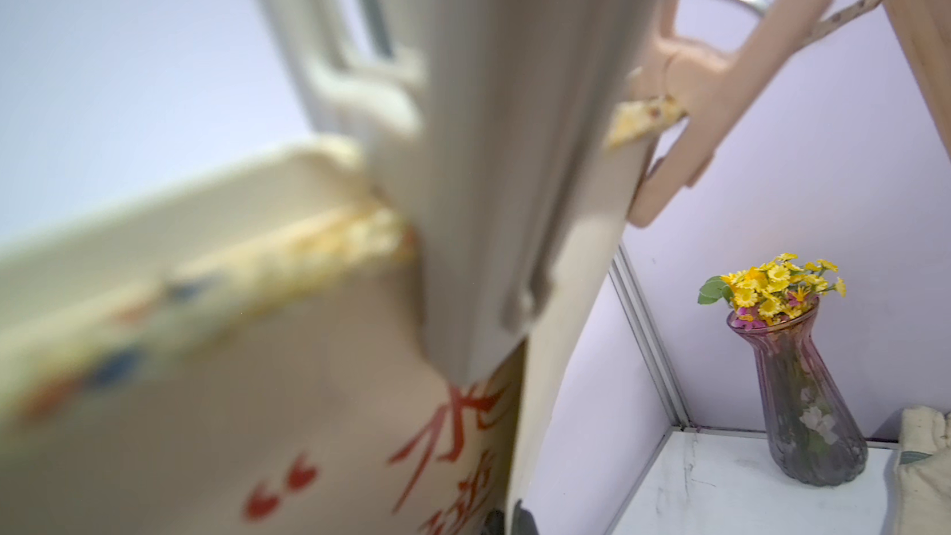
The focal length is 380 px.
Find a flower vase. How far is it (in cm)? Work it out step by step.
Pixel: (817, 442)
Endpoints: (777, 323), (831, 485)
Size in the image = sqrt((831 - 777)**2 + (485 - 323)**2) = 171 px
Physical size ~ 20.9 cm
Distance = focal length * physical size / size in the image = 380 * 20.9 / 171 = 46.4 cm
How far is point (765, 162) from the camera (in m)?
0.49
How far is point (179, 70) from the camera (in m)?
0.32
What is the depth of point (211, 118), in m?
0.33
